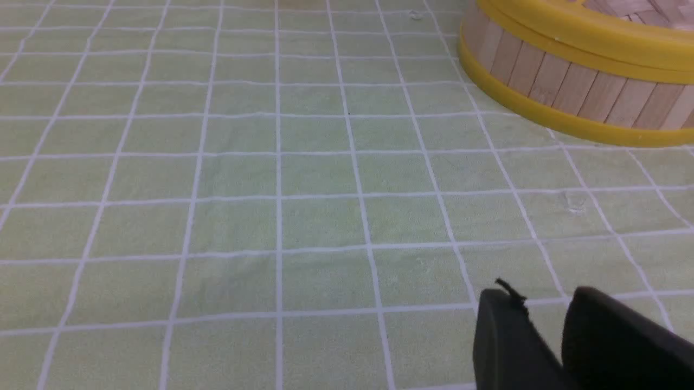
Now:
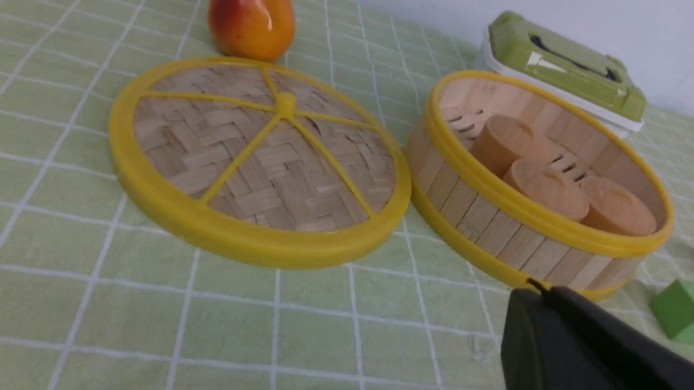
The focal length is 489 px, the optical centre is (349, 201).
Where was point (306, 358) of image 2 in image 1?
[397, 234]
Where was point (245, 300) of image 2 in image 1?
[331, 196]
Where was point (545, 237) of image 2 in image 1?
[626, 79]
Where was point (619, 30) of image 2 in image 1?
out of view
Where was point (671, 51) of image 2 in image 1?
out of view
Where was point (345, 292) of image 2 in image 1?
[424, 175]
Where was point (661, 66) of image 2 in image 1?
out of view
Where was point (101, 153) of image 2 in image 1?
[175, 99]
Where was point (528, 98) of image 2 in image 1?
out of view
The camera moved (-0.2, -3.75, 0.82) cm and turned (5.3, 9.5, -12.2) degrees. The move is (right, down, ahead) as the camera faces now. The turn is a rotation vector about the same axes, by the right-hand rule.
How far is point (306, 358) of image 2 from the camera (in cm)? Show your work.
In image 1: (397, 234)
Lens distortion: small
With the camera's turn undone = (397, 234) rotated by (-5.3, -9.5, 12.2) degrees = (303, 280)
Parallax in y = 280 - 358 = -78 px
Pixels from centre = 280 - 201 = 79 px
Depth = (focal length · move down - pixels from centre · move ahead) / parallax = (489 · (-3.75) - 79 · 0.82) / (-78) = (-1833.75 - 64.78) / (-78) = -1898.53 / (-78) = 24.3 cm
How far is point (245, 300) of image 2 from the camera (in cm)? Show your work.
In image 1: (331, 196)
Lens distortion: small
With the camera's turn undone = (331, 196) rotated by (-5.3, -9.5, 12.2) degrees = (246, 229)
Parallax in y = 229 - 300 = -71 px
Pixels from centre = 229 - 201 = 28 px
Depth = (focal length · move down - pixels from centre · move ahead) / parallax = (489 · (-3.75) - 28 · 0.82) / (-71) = (-1833.75 - 22.96) / (-71) = -1856.71 / (-71) = 26.2 cm
